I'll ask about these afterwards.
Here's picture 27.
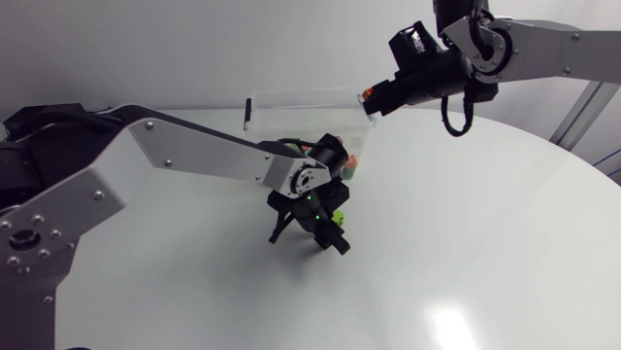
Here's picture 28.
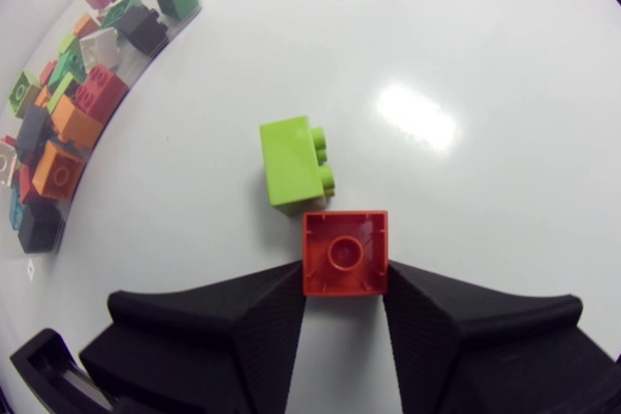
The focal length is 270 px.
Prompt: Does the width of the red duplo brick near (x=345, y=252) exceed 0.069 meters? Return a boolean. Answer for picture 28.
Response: false

